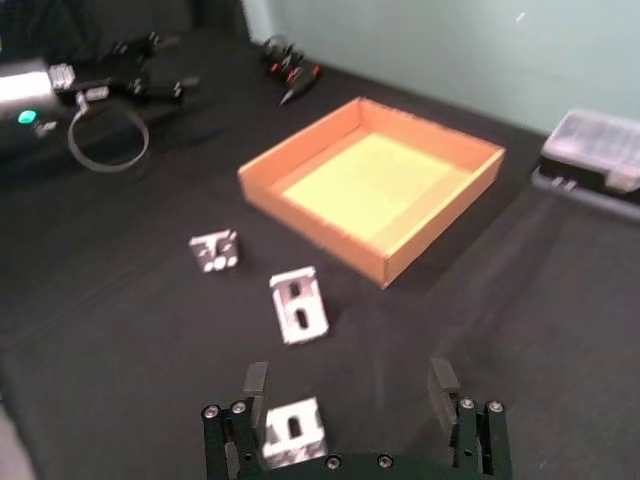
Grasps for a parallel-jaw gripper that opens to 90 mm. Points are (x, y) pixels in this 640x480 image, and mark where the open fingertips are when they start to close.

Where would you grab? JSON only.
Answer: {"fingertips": [[183, 273], [253, 247]]}

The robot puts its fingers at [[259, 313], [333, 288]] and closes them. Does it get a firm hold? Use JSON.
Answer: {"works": true}

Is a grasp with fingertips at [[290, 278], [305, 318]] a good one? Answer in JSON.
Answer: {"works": true}

